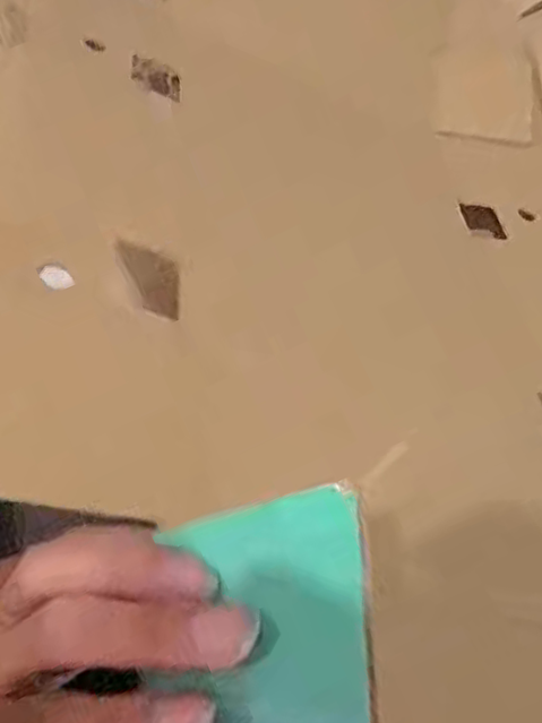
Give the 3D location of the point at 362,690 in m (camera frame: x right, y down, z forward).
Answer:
(0.019, 0.072, 0.161)

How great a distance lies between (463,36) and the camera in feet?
2.017

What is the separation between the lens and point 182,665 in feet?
0.593

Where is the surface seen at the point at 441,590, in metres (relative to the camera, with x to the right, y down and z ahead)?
(0.062, 0.085, 0.275)

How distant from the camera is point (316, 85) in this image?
58.8cm

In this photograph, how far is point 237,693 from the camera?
7.07 inches

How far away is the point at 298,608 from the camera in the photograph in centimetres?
18.0

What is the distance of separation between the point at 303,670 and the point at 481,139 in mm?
506

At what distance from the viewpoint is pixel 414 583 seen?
27.1cm

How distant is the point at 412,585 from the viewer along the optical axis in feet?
0.886

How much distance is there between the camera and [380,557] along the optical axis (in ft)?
0.898

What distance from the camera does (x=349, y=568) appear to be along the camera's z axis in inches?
6.84

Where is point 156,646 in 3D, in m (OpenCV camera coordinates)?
(-0.030, 0.074, 0.184)
